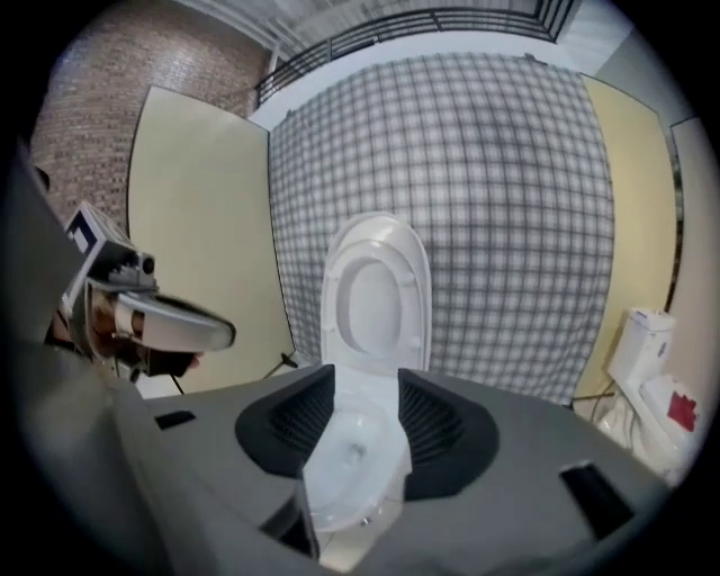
the depth at point (462, 291)?
Answer: 63.1 cm or so.
What's the depth to the raised lid at (377, 293)?
Answer: The depth is 56.9 cm.
So how far away from us is point (230, 190) in this picture?
Answer: It's 81.0 cm away.
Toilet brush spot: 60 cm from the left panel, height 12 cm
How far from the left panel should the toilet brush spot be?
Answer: It should be 60 cm from the left panel.
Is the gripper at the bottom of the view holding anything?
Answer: No, it looks empty
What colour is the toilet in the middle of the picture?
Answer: White
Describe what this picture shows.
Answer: A fisheye view from a gripper shows a bathroom-like space with a toilet in front of a grey and white checked wall, yellowish panels on both sides, and another gripper device on the left.
